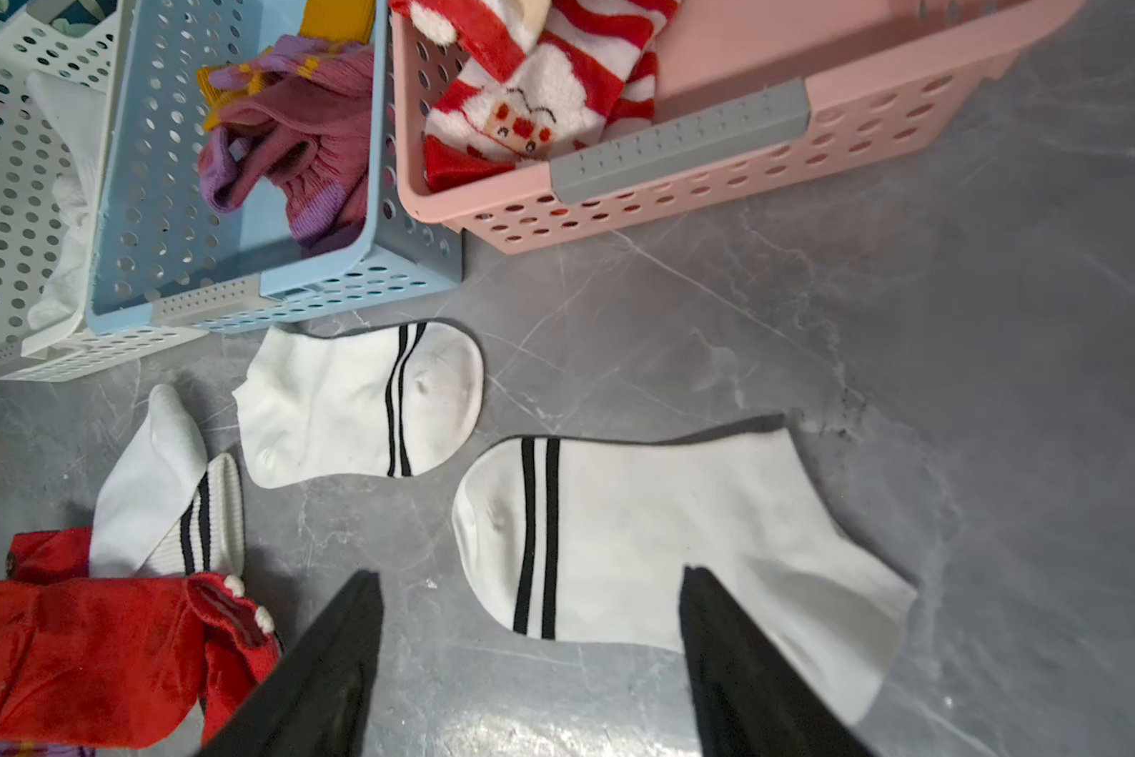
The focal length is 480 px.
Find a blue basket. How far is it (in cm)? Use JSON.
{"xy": [191, 265], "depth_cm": 32.3}
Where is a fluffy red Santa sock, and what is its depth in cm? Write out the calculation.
Pixel: (534, 116)
Edge pixels: (426, 121), (661, 29)
Apparent size = sqrt((661 - 426)^2 + (121 - 29)^2) = 252 px
Real size ≈ 11.5 cm
Depth = focal length * real size / apparent size = 480 * 11.5 / 252 = 21.9 cm
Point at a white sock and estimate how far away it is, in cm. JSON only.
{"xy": [640, 512], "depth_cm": 21.2}
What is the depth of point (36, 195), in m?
0.422
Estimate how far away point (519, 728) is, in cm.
21.6
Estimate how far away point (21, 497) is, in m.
0.421
